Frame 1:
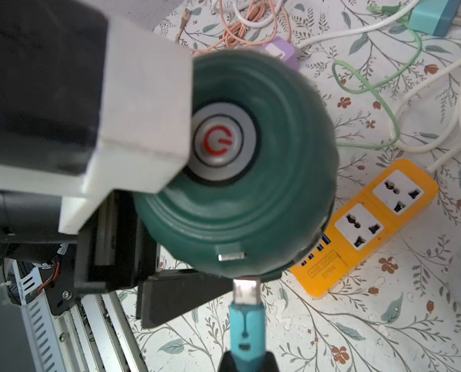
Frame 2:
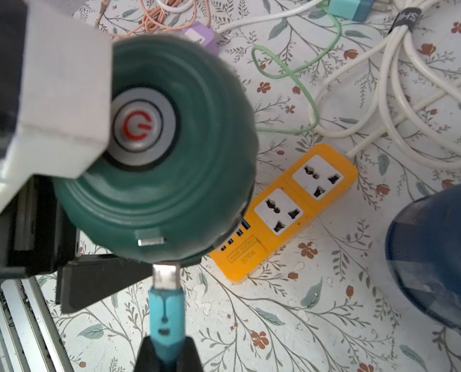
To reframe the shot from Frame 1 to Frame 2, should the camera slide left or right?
right
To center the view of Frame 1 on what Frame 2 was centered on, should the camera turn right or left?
right
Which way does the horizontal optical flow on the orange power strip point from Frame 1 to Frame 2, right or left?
left
